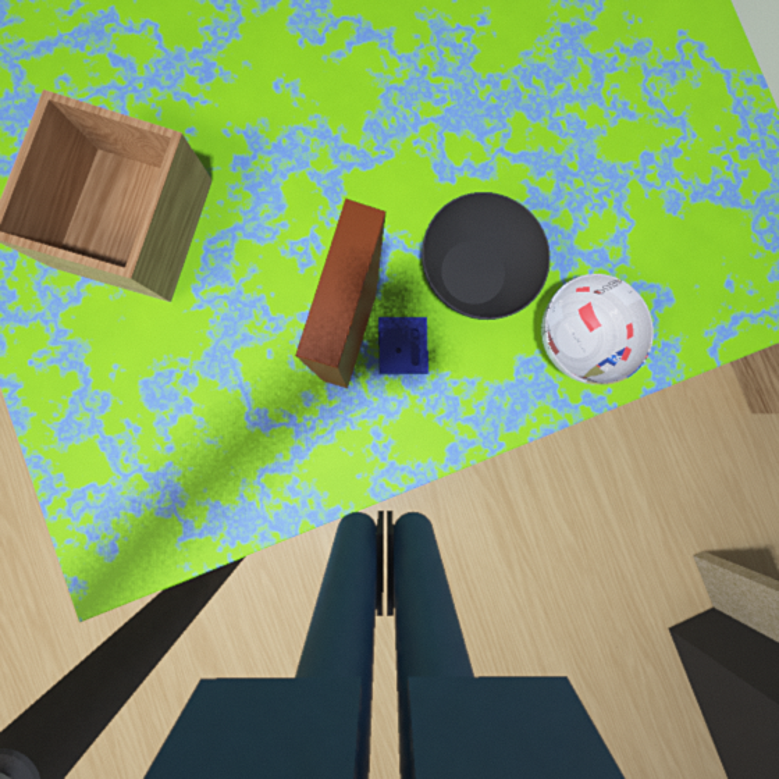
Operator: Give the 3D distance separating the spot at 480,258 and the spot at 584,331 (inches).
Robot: 6
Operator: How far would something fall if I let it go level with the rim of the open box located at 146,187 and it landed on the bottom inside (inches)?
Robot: 3
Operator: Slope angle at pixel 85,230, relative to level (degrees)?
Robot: 0
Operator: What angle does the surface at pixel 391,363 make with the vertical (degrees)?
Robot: 90
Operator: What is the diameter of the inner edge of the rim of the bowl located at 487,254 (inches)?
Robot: 6
